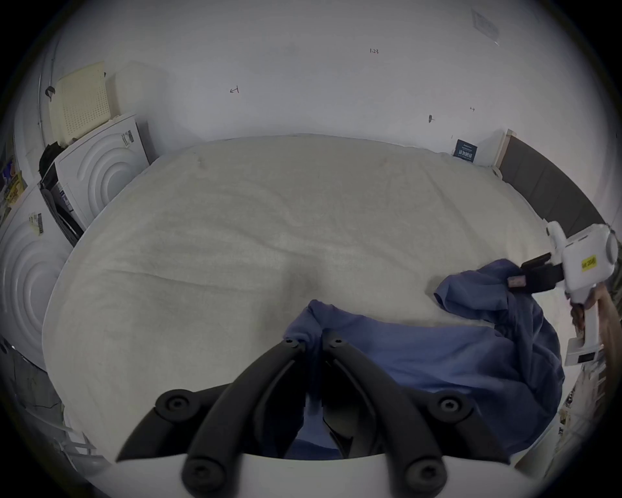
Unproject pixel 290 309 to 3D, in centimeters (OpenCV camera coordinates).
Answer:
(-2.5, 7.0, 20.8)

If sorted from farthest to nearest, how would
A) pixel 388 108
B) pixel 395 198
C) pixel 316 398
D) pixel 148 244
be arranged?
1. pixel 388 108
2. pixel 395 198
3. pixel 148 244
4. pixel 316 398

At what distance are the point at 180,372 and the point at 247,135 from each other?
38.73 inches

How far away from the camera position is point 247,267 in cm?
24.4

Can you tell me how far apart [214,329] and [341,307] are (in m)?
0.155

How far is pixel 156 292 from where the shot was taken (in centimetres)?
20.8

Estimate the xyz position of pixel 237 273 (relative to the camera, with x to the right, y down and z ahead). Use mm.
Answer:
(-100, 33, 237)

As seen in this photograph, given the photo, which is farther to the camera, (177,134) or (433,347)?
(177,134)

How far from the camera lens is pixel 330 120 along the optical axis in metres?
0.739

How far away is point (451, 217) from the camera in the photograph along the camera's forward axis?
1.117 ft

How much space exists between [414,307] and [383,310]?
4.6 cm

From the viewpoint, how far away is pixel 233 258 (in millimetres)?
254

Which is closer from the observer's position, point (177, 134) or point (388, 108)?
point (388, 108)

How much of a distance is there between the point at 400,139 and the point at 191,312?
3.474ft

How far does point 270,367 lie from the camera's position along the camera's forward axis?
0.225 ft

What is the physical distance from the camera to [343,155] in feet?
1.756

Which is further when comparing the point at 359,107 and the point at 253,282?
the point at 359,107

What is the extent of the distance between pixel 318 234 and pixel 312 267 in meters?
0.062

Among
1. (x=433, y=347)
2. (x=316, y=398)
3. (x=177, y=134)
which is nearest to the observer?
(x=316, y=398)

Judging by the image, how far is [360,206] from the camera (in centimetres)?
33.9

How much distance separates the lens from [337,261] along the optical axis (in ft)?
0.831

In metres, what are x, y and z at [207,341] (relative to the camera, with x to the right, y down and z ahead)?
(-0.121, 0.107, 0.177)

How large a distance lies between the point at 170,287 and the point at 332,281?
23.5 centimetres
